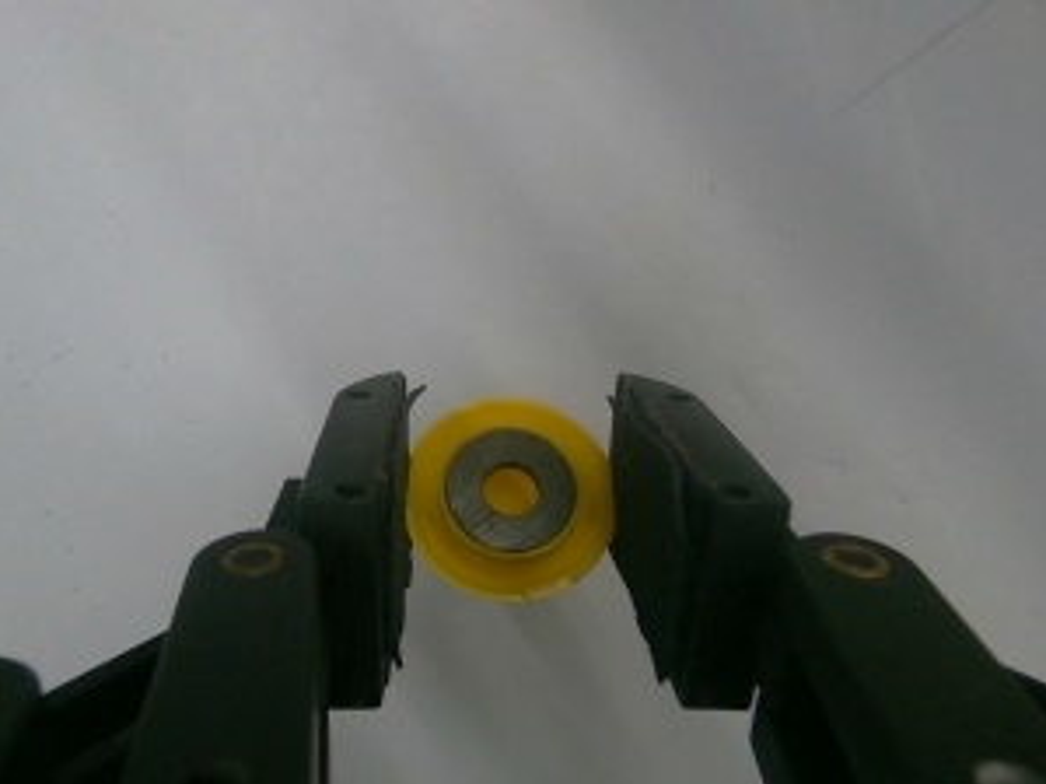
the small yellow disc seen at (509, 516) real width:
0.023 m
the small yellow disc seen at (509, 516) range from camera:
0.087 m
